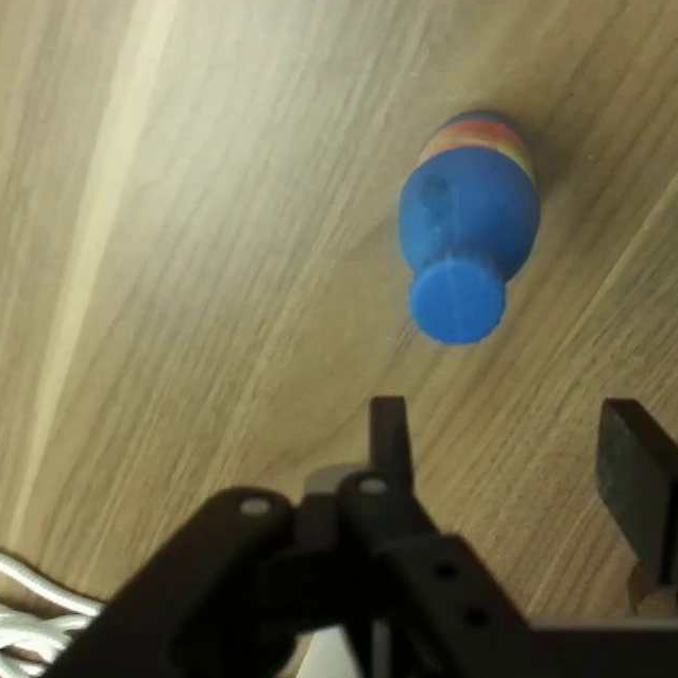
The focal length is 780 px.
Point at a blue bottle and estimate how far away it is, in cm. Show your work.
Position in the image: (470, 215)
Endpoints: (397, 228), (538, 228)
Apparent size = 538 − 397 = 141 px
Real size ≈ 3.1 cm
Depth = focal length × real size ÷ apparent size = 780 × 3.1 ÷ 141 = 17.1 cm
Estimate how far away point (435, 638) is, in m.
0.085
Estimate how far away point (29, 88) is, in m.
0.250
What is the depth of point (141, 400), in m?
0.295
